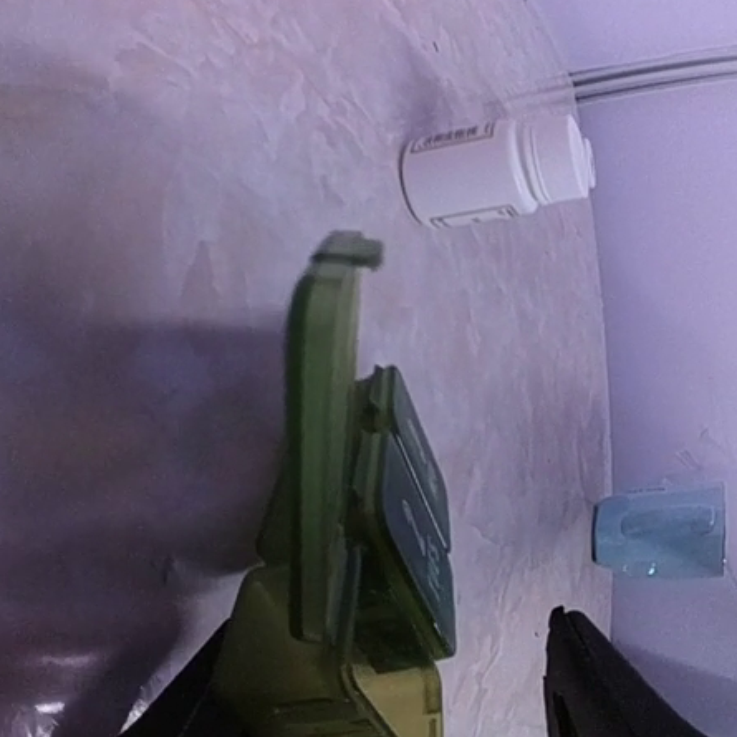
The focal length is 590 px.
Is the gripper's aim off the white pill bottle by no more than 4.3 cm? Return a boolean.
False
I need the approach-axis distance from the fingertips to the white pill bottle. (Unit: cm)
12.2 cm.
